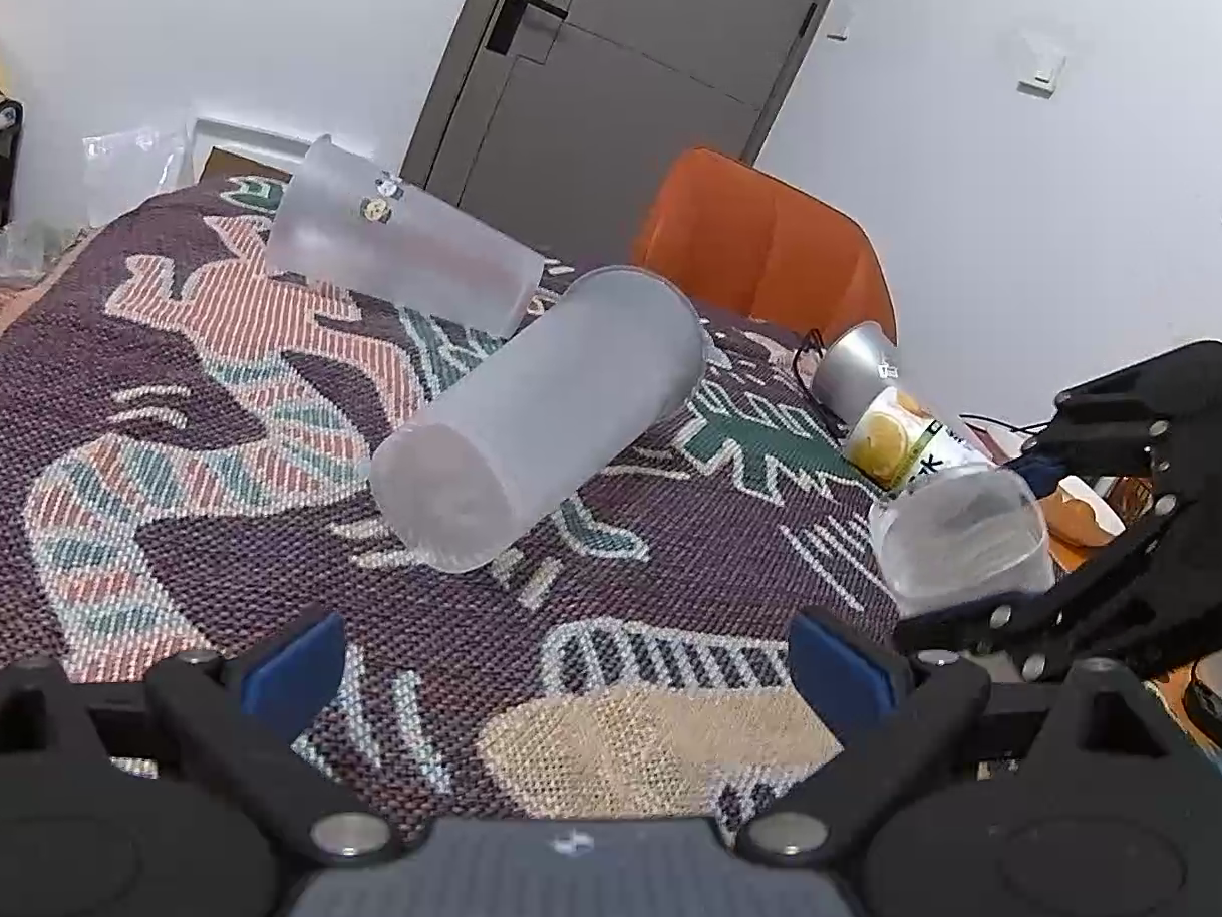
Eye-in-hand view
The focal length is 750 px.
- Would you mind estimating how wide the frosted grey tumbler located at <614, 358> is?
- 6.2 centimetres
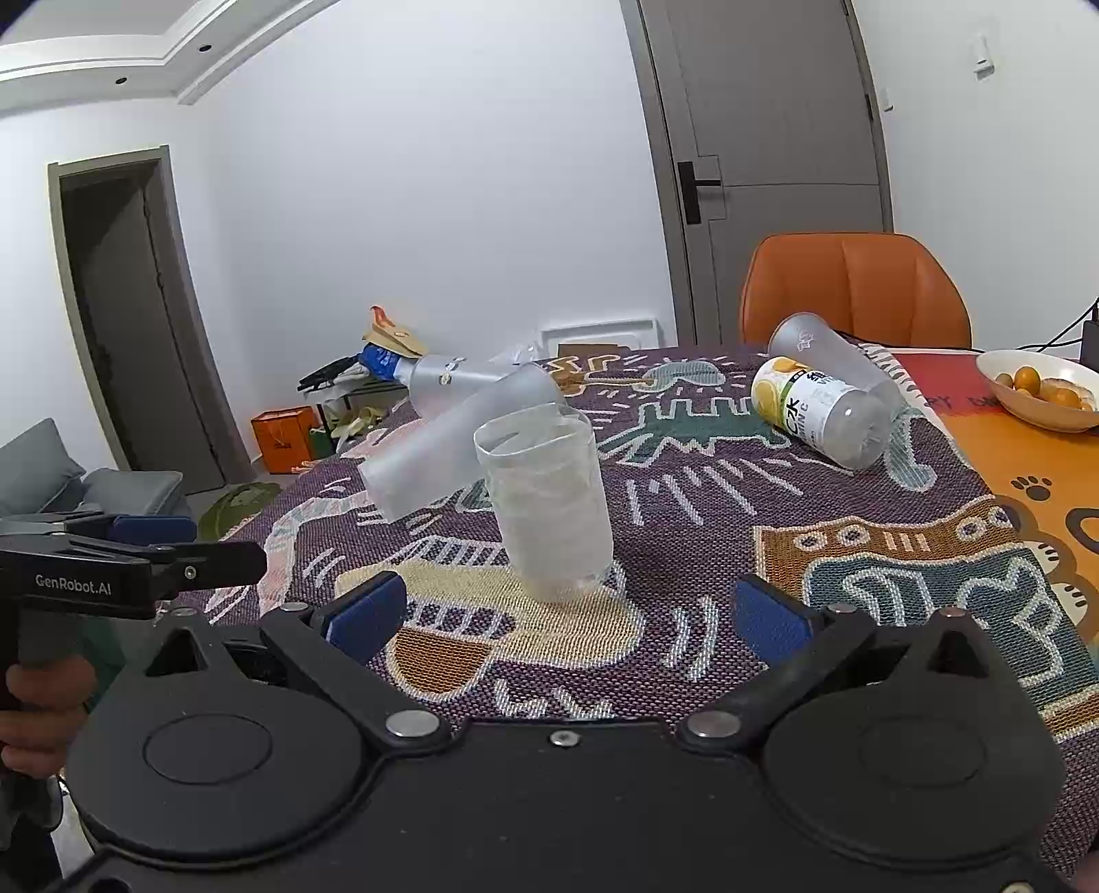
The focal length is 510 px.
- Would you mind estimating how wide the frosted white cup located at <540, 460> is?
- 5.9 centimetres
